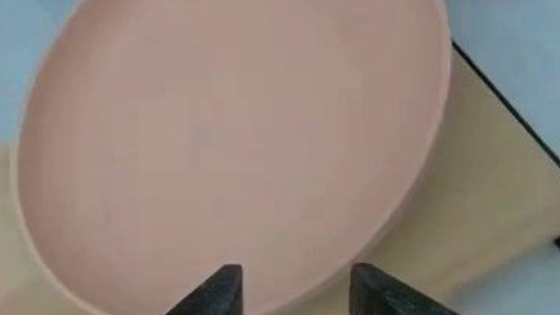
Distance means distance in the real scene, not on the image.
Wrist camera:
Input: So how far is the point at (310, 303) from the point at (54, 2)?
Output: 313 mm
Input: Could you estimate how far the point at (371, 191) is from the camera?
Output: About 201 mm.
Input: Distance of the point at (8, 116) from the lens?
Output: Depth: 352 mm.
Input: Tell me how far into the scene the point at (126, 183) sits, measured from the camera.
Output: I'd estimate 245 mm.
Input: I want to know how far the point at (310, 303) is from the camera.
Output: Estimated at 196 mm.
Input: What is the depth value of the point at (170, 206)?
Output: 233 mm, roughly.
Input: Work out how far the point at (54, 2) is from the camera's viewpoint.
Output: The depth is 380 mm.
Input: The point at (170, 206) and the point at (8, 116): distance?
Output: I'd say 194 mm.
